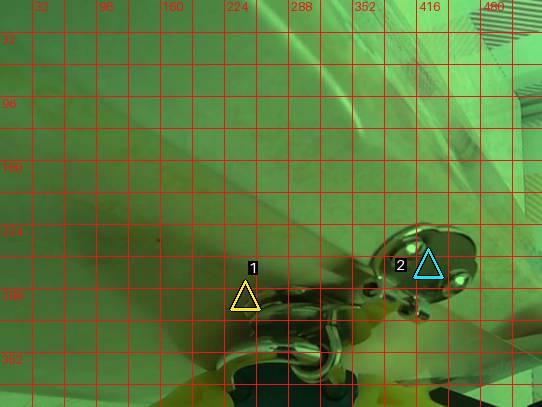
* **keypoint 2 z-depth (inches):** 2.8
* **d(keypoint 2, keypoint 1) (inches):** 1.2
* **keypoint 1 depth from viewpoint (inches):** 3.1
